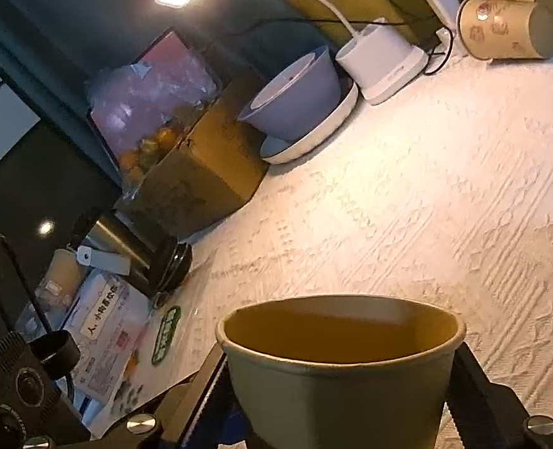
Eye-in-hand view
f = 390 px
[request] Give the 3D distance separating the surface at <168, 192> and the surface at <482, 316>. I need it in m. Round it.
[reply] Around 0.51 m.
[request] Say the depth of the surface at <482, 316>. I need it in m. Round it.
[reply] The depth is 0.18 m.
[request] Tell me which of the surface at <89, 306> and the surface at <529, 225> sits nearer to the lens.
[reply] The surface at <529, 225> is nearer.
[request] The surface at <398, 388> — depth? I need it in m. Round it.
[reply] Depth: 0.07 m.
